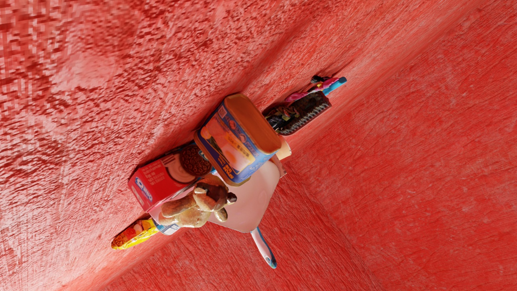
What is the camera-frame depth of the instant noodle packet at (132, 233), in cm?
93.2
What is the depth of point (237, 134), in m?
0.480
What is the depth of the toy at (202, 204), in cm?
55.1
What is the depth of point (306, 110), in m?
0.859
